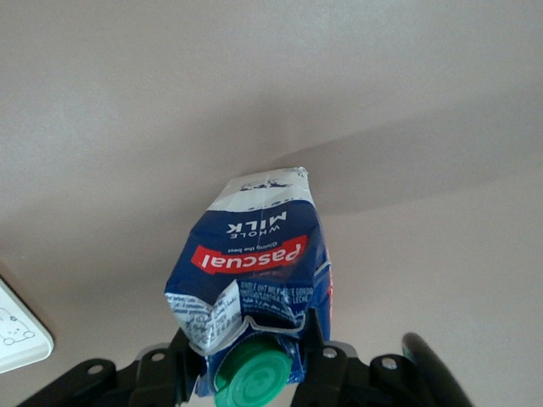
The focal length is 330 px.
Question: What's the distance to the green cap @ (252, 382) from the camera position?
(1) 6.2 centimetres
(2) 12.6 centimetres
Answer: (2) 12.6 centimetres

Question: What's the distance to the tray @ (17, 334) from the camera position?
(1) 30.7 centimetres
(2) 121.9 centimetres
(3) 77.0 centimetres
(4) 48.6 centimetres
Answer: (4) 48.6 centimetres

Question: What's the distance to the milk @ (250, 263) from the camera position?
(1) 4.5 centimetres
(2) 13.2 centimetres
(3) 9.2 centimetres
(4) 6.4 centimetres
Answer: (2) 13.2 centimetres

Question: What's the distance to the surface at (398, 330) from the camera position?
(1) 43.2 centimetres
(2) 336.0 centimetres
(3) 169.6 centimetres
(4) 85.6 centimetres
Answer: (1) 43.2 centimetres

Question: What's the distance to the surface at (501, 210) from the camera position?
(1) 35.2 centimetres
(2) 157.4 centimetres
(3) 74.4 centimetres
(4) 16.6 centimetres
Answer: (1) 35.2 centimetres

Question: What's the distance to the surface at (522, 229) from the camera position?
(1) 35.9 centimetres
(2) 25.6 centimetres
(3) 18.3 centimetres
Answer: (1) 35.9 centimetres

